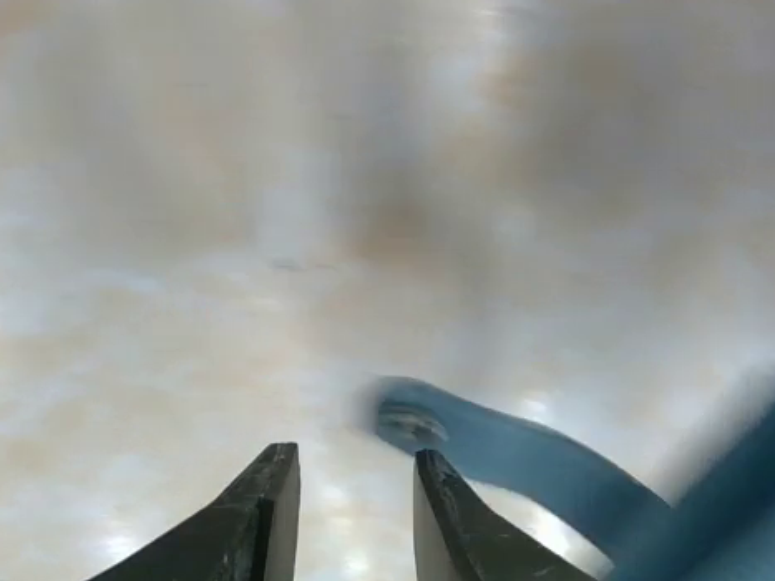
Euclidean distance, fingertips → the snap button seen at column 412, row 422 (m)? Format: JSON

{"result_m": 0.08}

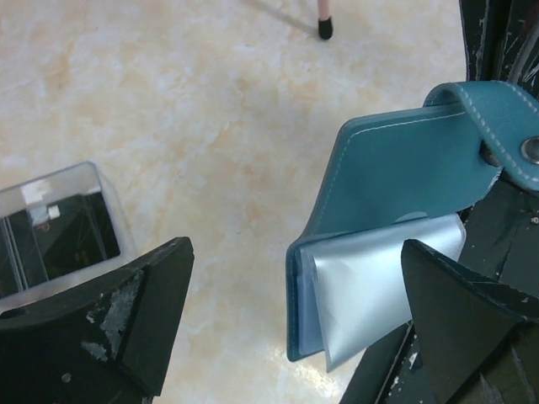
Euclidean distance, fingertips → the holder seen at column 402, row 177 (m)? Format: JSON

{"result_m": 0.05}

